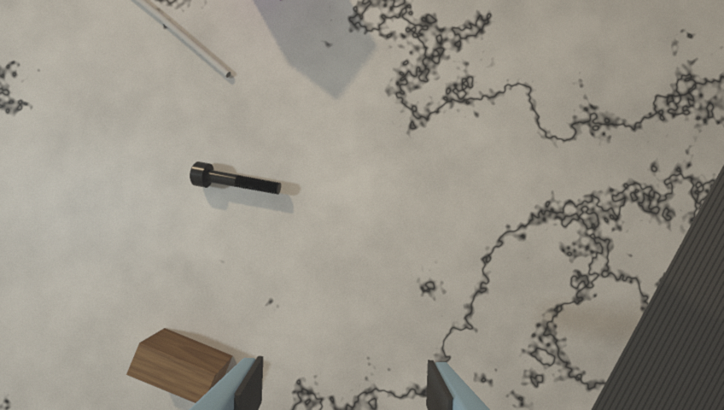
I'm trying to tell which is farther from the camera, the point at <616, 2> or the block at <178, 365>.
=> point at <616, 2>
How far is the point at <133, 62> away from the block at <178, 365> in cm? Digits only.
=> 18.8
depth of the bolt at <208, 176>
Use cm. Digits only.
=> 19.9
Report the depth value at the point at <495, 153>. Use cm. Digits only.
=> 21.1
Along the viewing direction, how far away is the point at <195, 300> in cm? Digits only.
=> 20.9
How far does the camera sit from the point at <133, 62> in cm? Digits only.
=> 21.2
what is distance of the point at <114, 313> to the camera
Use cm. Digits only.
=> 20.9
